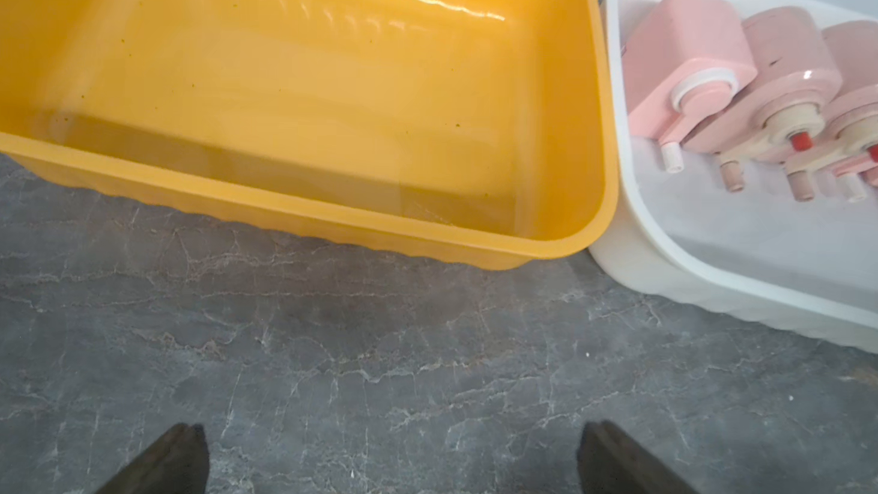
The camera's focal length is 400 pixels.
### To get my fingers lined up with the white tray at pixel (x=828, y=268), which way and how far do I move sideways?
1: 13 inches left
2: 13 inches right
2

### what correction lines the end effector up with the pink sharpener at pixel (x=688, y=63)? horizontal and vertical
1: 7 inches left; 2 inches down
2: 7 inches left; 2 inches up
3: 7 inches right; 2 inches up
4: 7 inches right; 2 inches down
3

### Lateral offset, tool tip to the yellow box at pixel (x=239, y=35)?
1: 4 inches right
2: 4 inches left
2

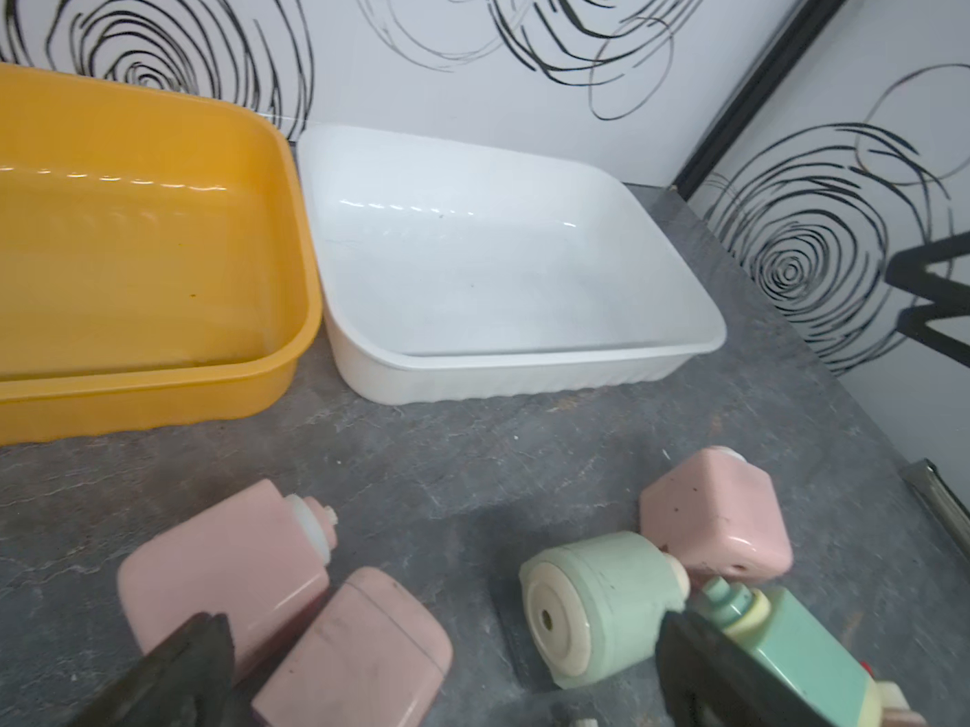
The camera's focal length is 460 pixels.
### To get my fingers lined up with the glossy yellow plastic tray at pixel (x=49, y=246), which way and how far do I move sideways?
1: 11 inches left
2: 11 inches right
1

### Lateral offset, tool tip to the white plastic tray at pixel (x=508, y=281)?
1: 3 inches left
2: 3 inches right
2

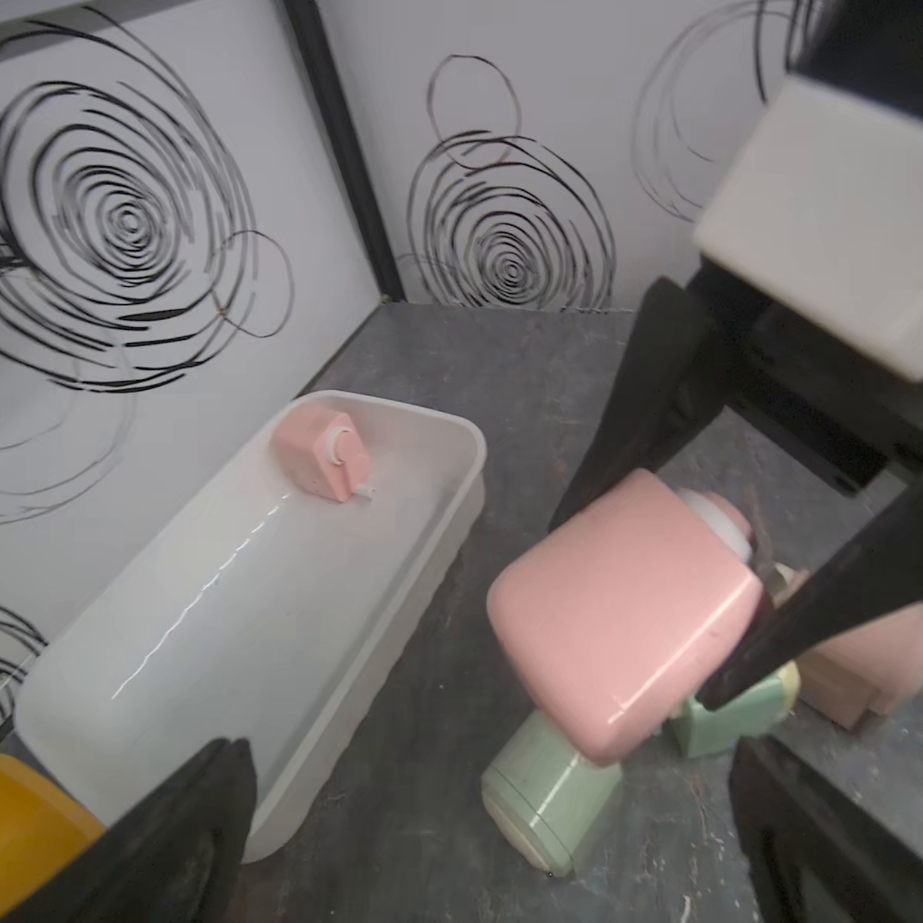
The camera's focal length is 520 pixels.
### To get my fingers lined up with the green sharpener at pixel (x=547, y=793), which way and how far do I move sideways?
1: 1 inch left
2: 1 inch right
2

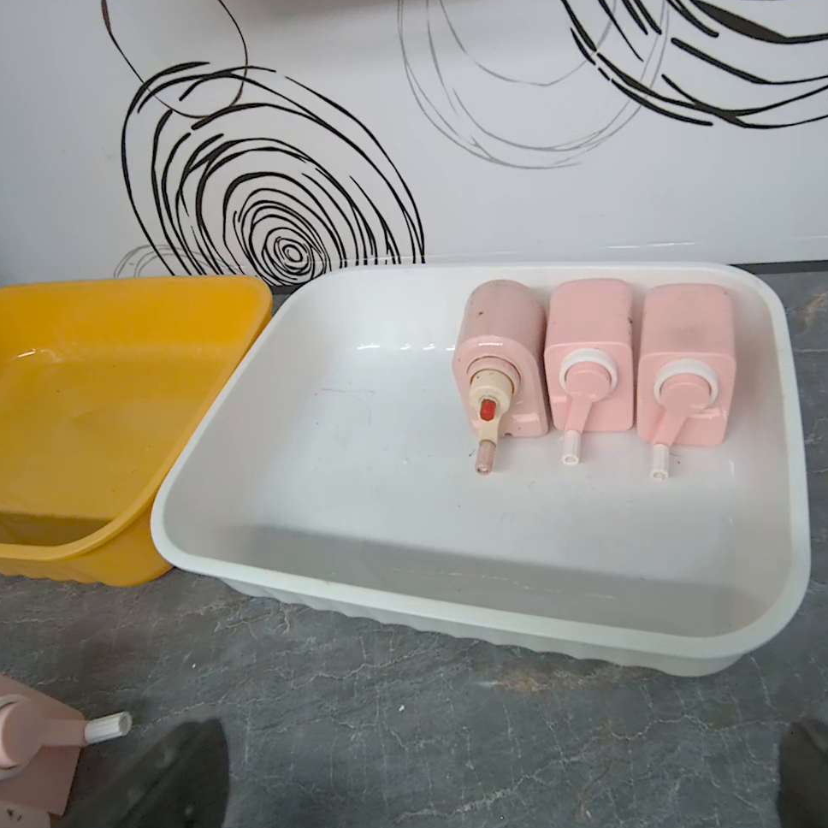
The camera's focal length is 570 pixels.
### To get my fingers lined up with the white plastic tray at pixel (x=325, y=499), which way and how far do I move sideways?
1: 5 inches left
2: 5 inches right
1

